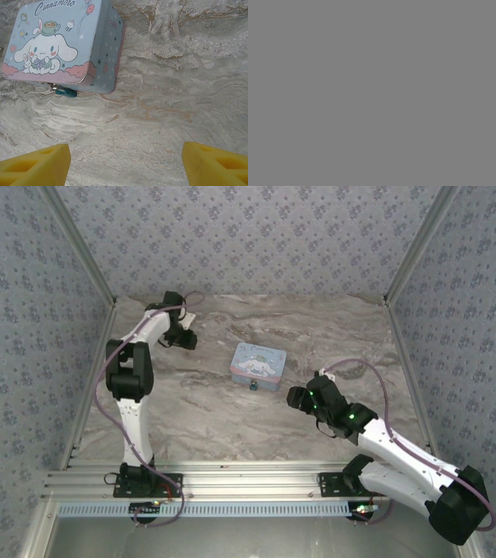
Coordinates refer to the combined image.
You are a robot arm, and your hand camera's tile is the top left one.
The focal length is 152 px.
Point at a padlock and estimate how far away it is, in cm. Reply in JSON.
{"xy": [66, 92], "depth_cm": 24.4}
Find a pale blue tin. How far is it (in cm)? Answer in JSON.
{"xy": [58, 43], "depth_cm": 19.9}
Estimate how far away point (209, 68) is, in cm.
18.7
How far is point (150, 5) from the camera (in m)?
0.240
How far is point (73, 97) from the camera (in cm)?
26.5
